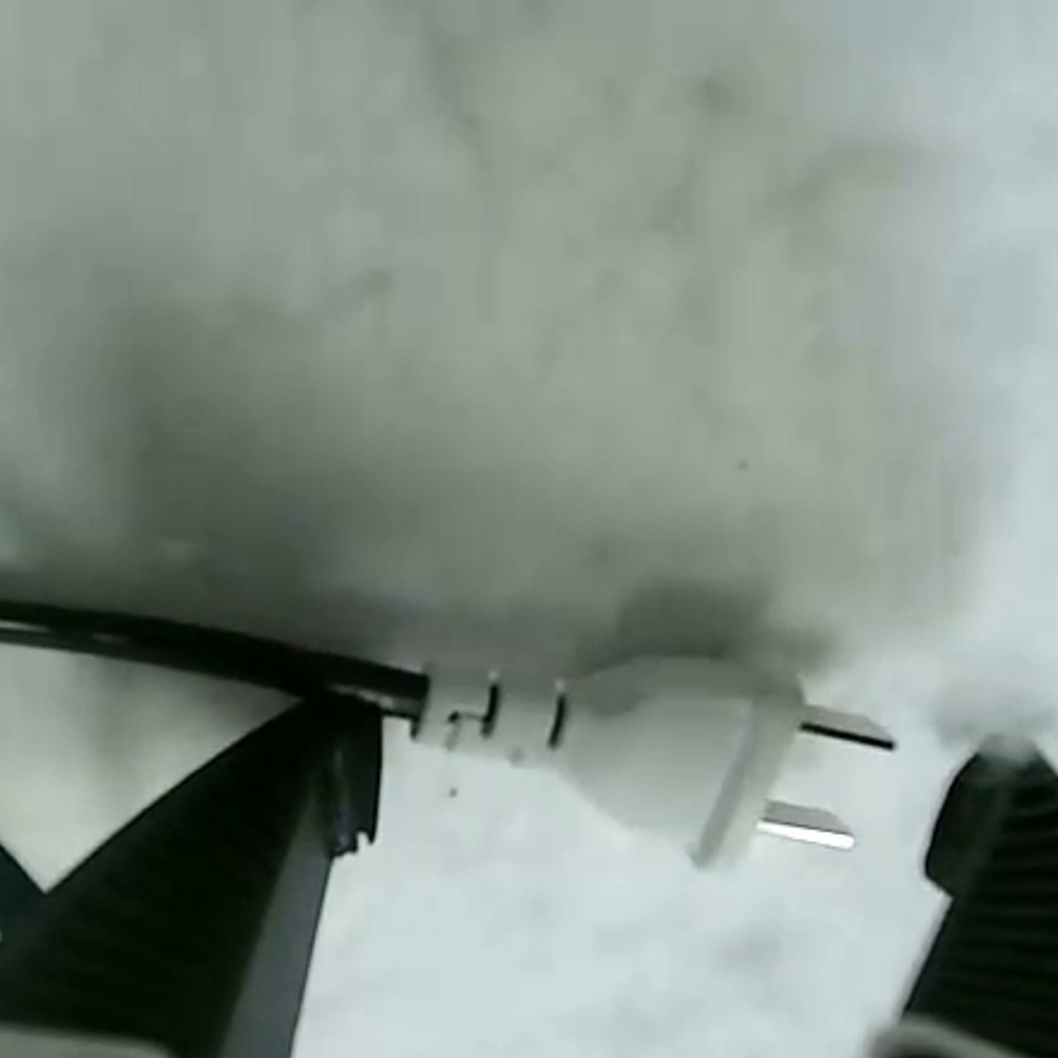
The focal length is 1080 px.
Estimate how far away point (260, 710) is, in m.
0.114
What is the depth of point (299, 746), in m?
0.112
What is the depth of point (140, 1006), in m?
0.082
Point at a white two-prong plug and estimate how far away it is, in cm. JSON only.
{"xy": [676, 744], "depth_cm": 12.2}
